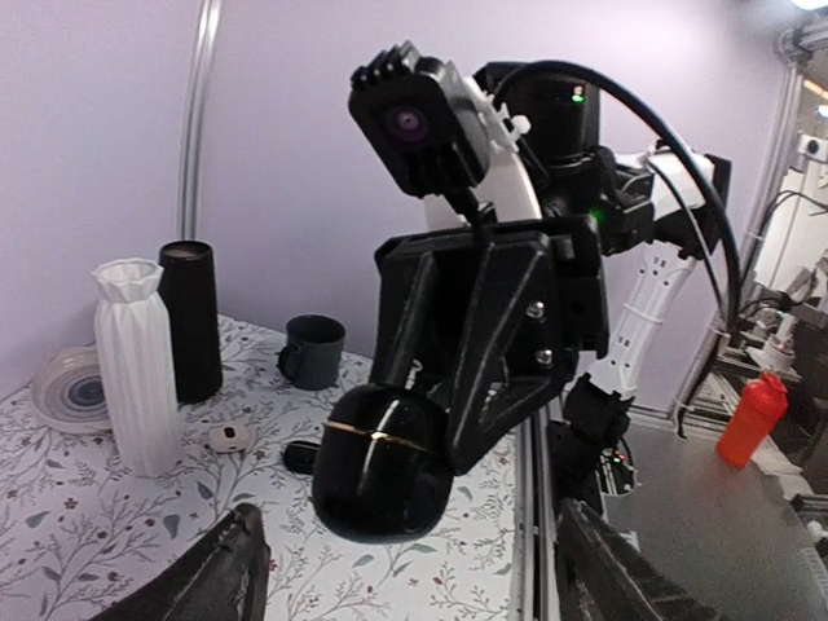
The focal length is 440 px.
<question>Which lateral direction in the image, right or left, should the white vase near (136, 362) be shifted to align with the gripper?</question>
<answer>right</answer>
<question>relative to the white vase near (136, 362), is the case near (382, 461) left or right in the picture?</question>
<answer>right</answer>
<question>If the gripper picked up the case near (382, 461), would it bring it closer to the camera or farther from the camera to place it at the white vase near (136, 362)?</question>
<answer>farther</answer>
